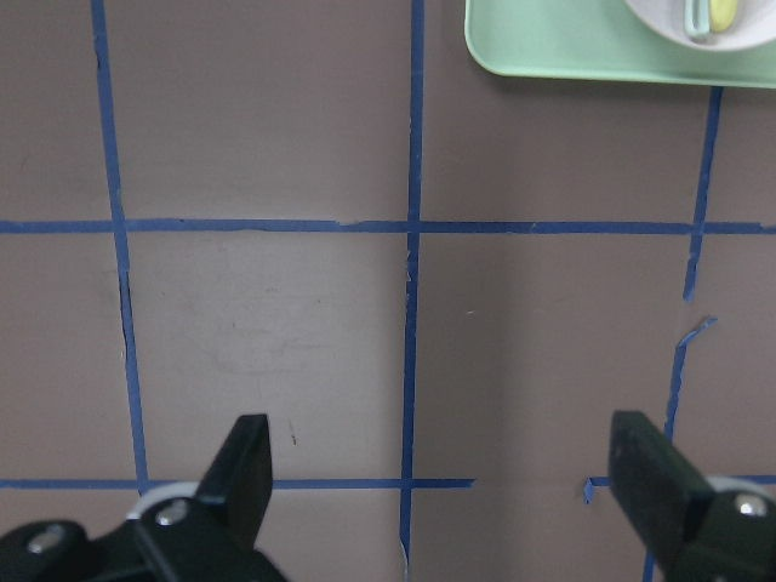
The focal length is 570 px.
For the fingers to line up with the rectangular mint-green tray seen at (559, 39), the hand should shift 11 centimetres to the right.
The image puts the rectangular mint-green tray seen at (559, 39) at a depth of 44 centimetres.
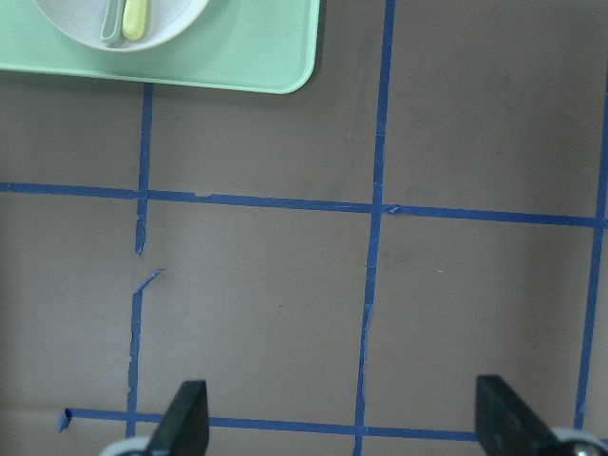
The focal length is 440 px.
For the fingers to line up with the rectangular mint-green tray seen at (245, 45), the hand should shift 8 centimetres to the left.
The image puts the rectangular mint-green tray seen at (245, 45) at a depth of 45 centimetres.
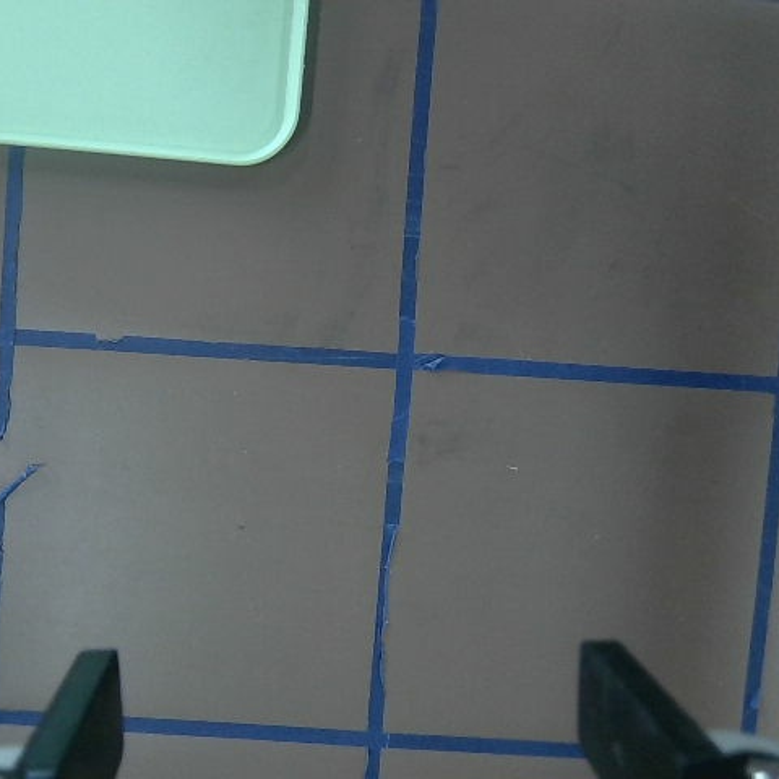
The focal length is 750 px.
For the fingers to line up with the rectangular mint-green tray seen at (179, 80), the hand should shift 8 centimetres to the left.
The image puts the rectangular mint-green tray seen at (179, 80) at a depth of 45 centimetres.
